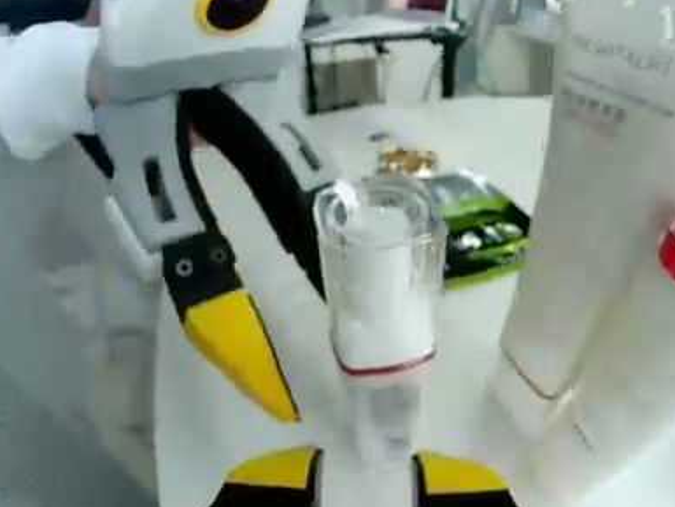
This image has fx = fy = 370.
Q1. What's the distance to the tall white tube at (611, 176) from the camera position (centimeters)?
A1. 7.9

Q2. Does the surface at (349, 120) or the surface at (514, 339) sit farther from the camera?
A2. surface at (349, 120)

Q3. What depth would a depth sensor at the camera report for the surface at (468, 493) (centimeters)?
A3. 7.5

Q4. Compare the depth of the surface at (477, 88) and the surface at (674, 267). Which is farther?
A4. surface at (477, 88)

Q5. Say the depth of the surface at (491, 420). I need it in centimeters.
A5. 15.6

